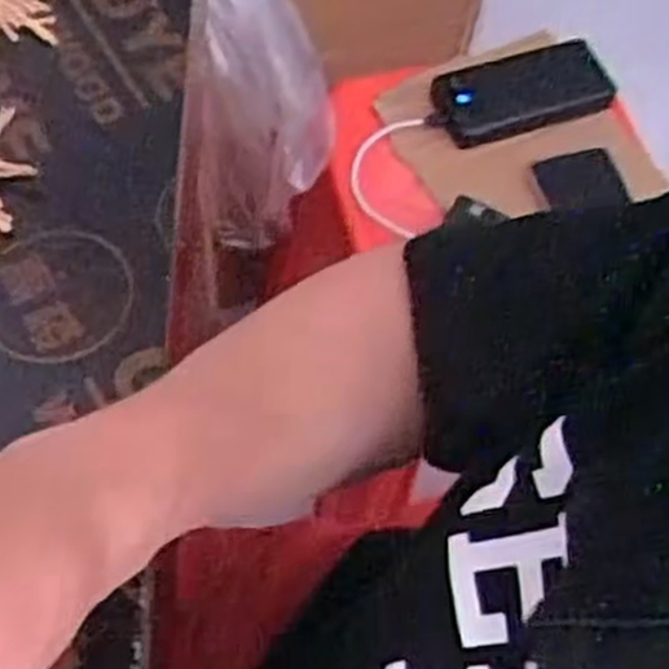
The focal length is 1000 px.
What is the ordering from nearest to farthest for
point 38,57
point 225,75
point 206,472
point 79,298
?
1. point 206,472
2. point 79,298
3. point 38,57
4. point 225,75

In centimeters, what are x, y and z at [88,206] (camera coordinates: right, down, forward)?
(-10.8, -5.6, 43.6)

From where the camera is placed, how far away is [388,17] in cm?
94.5

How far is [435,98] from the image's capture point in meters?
0.89

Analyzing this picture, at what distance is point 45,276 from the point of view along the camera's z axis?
16.48 inches

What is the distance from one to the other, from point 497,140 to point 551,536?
0.65m

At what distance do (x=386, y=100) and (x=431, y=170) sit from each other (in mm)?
80

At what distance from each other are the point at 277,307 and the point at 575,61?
0.64 m

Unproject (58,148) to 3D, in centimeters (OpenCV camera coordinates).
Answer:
(-12.5, -8.5, 44.9)

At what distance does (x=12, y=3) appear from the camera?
0.48 m

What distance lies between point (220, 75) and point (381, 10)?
0.884 ft

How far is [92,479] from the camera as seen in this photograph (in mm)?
257

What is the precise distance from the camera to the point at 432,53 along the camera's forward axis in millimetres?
1020

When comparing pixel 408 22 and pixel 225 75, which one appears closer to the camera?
pixel 225 75

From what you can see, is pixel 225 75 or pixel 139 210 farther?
pixel 225 75

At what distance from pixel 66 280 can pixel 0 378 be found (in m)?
0.05

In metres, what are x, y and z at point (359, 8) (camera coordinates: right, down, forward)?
(0.023, -0.302, 0.917)

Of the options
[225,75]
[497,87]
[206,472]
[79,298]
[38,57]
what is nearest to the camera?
[206,472]

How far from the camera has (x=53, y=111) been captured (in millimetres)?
459

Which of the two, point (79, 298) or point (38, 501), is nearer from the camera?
point (38, 501)

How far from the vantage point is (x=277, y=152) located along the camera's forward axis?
0.74 meters

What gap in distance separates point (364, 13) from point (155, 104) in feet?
1.69

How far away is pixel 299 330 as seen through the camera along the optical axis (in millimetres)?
364
